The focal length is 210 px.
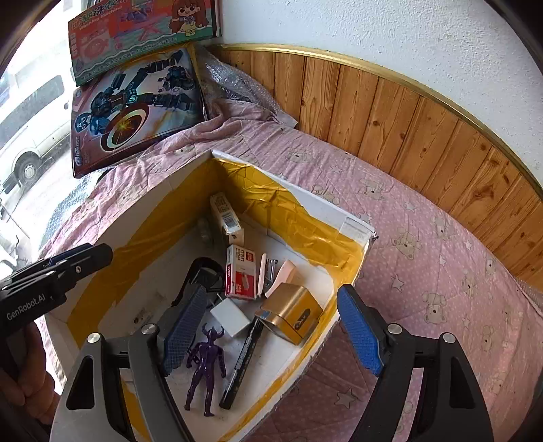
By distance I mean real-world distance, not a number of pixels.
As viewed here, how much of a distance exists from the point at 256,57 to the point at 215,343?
656mm

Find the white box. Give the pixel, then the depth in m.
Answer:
(325, 204), 0.201 m

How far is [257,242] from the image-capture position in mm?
311

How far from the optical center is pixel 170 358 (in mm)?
63

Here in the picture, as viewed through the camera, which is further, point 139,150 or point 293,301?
point 139,150

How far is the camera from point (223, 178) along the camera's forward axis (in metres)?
0.280

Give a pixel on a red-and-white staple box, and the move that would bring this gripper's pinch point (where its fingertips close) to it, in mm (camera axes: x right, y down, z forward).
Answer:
(240, 272), offset (-40, 15, 125)

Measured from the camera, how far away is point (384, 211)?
357mm

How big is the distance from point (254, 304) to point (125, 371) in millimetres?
205

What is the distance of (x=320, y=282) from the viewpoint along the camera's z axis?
0.276m

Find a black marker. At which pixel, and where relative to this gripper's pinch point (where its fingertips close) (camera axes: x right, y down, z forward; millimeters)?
(242, 364), offset (-34, 116, 73)

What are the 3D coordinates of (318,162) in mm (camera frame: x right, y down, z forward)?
(102, -147, 430)

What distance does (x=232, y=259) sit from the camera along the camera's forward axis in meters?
0.257

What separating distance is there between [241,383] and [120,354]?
194 millimetres

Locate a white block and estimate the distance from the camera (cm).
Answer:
[229,318], 22.7 cm

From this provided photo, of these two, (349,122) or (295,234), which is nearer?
(295,234)

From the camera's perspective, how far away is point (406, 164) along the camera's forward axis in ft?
1.267

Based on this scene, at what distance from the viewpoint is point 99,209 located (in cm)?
33.6

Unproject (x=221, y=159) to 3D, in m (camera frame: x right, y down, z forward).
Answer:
(-0.063, -0.090, 0.251)

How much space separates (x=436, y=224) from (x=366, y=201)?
177 millimetres

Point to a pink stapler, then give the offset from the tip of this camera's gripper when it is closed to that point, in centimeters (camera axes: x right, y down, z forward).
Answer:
[279, 277], offset (0.9, 2.1, 12.5)

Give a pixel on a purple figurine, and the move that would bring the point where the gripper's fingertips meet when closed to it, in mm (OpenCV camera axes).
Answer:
(205, 367), offset (-77, 121, 67)

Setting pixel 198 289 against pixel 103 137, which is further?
pixel 103 137
